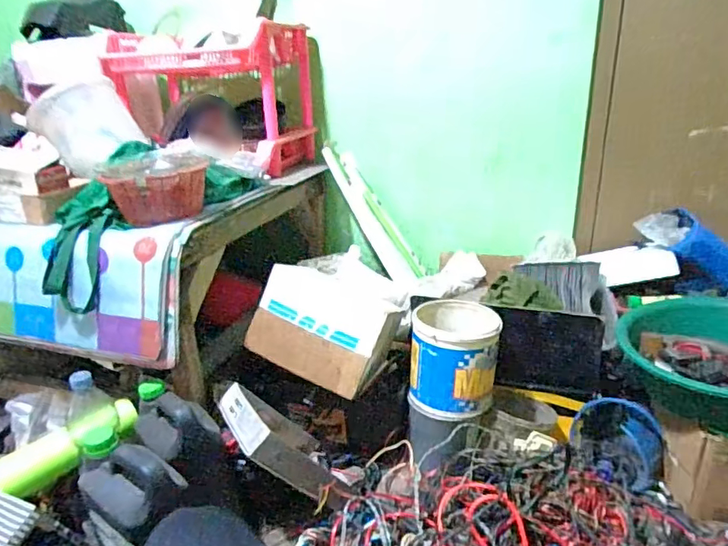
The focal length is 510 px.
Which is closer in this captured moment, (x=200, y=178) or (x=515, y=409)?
(x=200, y=178)

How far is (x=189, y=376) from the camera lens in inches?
38.77

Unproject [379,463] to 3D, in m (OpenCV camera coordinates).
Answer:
(0.034, 0.423, 1.122)

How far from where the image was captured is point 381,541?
0.892 metres

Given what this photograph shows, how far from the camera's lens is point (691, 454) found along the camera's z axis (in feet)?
3.101

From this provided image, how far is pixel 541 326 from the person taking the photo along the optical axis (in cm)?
113.0

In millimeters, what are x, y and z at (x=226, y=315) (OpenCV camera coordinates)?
(-302, 94, 1108)

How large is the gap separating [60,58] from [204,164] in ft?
1.991

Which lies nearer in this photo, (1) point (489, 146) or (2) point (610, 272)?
(2) point (610, 272)

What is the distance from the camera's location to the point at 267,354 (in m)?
1.041

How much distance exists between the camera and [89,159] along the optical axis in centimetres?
116.2

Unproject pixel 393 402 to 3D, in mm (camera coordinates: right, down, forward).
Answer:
(66, 295, 1156)

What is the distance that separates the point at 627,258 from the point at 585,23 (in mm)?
563

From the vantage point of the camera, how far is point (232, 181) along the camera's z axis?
42.70 inches

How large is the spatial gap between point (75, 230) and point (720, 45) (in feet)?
4.715

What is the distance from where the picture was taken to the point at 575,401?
1.115 metres

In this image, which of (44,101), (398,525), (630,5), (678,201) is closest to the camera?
(398,525)

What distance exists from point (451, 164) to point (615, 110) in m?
0.417

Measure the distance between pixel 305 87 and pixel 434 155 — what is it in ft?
1.308

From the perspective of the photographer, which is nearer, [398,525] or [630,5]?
[398,525]

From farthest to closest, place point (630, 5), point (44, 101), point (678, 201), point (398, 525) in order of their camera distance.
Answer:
point (678, 201) → point (630, 5) → point (44, 101) → point (398, 525)

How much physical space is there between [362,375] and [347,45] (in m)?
0.881

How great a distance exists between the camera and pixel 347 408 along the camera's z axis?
1.149 meters
